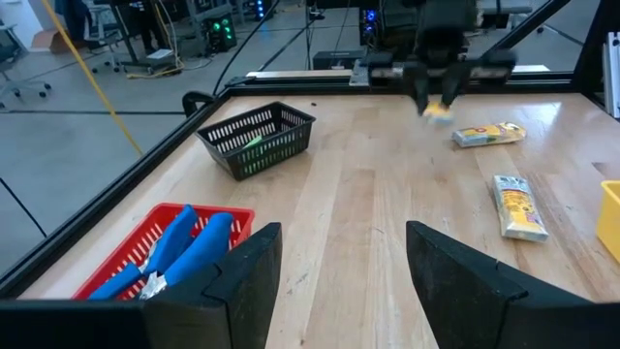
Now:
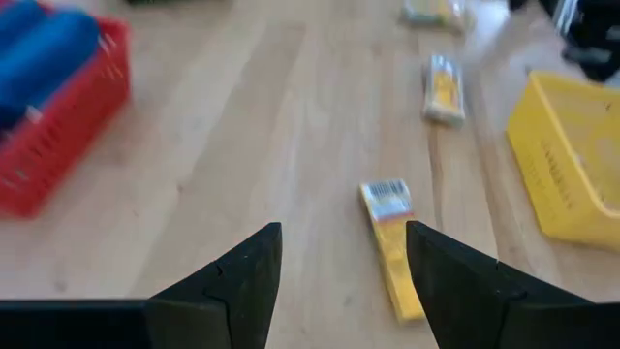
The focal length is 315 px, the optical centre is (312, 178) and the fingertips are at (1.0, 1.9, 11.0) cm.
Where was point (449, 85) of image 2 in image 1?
[521, 202]
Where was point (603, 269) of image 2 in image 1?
out of view
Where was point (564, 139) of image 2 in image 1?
out of view
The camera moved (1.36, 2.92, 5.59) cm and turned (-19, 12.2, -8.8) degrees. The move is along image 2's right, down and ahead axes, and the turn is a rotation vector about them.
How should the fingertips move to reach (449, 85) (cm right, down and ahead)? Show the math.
Same point in image 1: (521, 202)
Lens distortion: small
Without the rotation = (521, 202) rotated by (19, -12.2, 8.8) degrees = (439, 123)
Disparity in y = 123 − 85 = 38 px
Pixels from centre = 123 − 178 = -55 px
Depth = (focal length × move down − pixels from centre × move ahead) / disparity = (315 × 2.92 − (-55) × 5.59) / 38 = (919.8 − (-307.45)) / 38 = 1227.25 / 38 = 32.3 cm
Right of the camera ≈ 14.3 cm
Down from the camera ≈ -9.7 cm
Offset = (right, down, depth) − fingertips = (14.3, -9.7, 32.3) − (1.0, 1.9, 11.0) = (13.3, -11.6, 21.3) cm
Between the fingers? no
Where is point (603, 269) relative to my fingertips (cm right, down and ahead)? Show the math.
Same point in image 1: out of view, so can't triangulate
Estimated depth ≈ 24.2 cm
Right of the camera ≈ 22.6 cm
Down from the camera ≈ 7.0 cm
Offset = (right, down, depth) − fingertips = (22.6, 7.0, 24.2) − (1.0, 1.9, 11.0) = (21.6, 5.1, 13.2) cm
Between the fingers? no
